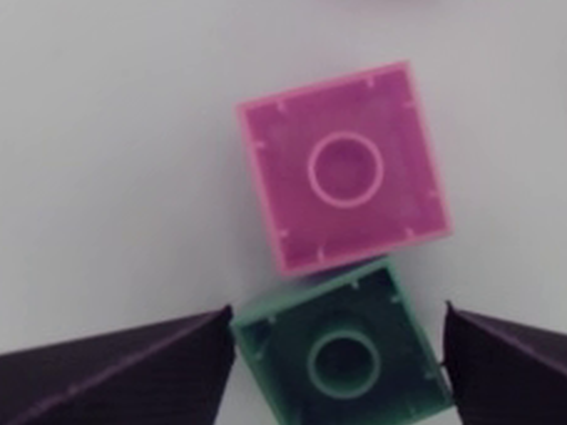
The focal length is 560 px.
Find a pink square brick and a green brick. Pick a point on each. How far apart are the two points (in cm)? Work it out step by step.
Pink square brick: at (336, 132), depth ~ 10.2 cm
Green brick: at (336, 351), depth ~ 10.3 cm
Offset in the image plane ~ 4.1 cm
Depth offset = 10.3 - 10.2 = 0.1 cm
Total distance = sqrt(offset in the image plane**2 + depth offset**2) = sqrt(4.1**2 + 0.1**2) = 4.1 cm
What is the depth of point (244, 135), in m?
0.097
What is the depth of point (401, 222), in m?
0.101
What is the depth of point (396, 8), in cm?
11.9
